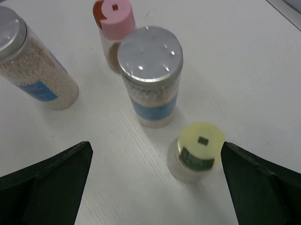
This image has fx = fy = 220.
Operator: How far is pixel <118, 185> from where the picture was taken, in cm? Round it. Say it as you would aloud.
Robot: Twenty-nine centimetres.
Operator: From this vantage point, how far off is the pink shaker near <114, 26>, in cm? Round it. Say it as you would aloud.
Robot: Twenty-five centimetres.
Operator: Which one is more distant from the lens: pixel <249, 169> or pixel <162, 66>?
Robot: Pixel <162, 66>.
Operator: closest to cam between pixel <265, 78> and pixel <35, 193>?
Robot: Pixel <35, 193>.
